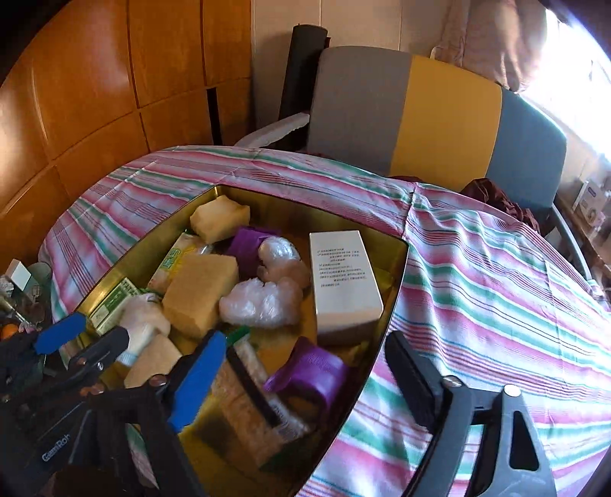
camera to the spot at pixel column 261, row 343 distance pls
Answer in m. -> 0.21
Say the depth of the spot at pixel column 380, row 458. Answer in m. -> 0.14
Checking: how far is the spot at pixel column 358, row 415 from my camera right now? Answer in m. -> 0.17
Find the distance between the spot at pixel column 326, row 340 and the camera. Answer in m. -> 0.19
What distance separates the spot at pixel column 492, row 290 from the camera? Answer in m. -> 0.25
